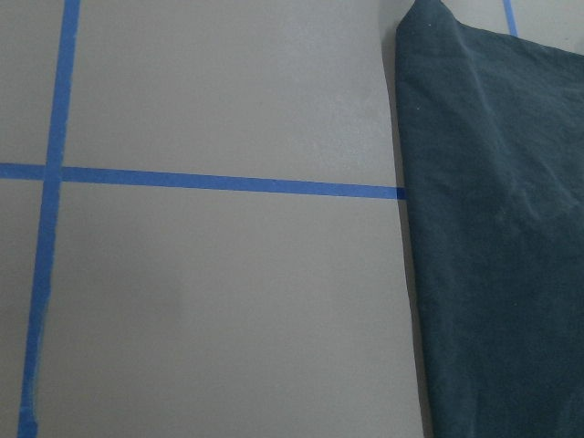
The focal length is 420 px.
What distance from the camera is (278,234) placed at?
29.8cm

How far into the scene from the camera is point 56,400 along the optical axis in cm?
23.5

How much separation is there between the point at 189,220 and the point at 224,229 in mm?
24

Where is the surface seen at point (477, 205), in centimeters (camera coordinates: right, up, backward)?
(14.7, 1.3, -33.8)

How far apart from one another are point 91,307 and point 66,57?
0.548ft

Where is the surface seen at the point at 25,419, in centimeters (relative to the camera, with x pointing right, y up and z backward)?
(-14.5, -10.7, -22.8)

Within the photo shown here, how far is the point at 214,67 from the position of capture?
0.315 metres

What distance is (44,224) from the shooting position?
25.5 cm

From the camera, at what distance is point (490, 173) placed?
34.4 centimetres

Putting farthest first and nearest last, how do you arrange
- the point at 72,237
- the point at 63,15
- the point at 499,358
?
the point at 499,358 → the point at 63,15 → the point at 72,237

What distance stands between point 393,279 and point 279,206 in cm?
10.1

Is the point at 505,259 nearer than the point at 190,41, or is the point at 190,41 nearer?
the point at 190,41

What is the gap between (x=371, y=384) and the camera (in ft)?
0.952

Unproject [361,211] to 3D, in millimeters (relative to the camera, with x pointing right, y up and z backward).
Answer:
(53, 8, -322)

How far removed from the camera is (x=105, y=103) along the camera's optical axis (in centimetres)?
28.4

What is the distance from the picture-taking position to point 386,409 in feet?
0.948

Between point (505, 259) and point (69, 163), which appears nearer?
point (69, 163)

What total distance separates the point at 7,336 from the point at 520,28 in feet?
1.666

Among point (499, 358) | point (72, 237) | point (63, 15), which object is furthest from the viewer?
point (499, 358)

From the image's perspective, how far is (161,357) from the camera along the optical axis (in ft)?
0.840

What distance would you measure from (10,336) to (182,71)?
0.202 meters

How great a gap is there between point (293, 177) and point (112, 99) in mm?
134

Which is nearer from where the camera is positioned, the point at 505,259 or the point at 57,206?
the point at 57,206
